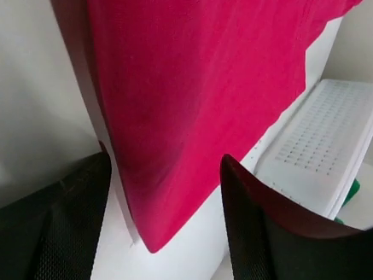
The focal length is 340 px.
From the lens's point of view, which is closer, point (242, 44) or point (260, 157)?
point (242, 44)

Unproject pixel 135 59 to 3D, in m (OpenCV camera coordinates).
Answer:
(-0.015, -0.024, 0.099)

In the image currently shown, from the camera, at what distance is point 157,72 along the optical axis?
4.15 inches

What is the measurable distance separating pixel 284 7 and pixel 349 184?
278mm

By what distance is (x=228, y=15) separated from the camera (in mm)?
137

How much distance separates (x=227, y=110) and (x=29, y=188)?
0.128m

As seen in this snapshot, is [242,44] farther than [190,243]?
No

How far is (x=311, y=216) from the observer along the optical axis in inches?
3.30

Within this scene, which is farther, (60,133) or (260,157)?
(260,157)

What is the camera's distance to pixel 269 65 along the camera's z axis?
23.1 cm

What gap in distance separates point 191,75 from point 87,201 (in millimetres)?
55

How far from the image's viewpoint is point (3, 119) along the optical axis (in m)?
0.096

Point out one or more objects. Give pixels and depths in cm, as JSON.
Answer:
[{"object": "perforated basket", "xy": [328, 136], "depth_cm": 48.6}]

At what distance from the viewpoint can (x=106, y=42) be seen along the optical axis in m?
0.096

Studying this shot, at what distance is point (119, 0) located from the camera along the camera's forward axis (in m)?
0.084

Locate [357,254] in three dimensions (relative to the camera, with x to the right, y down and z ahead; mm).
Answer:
(21, 14, 43)

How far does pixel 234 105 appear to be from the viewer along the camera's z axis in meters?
0.215

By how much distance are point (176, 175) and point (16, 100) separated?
0.096 meters
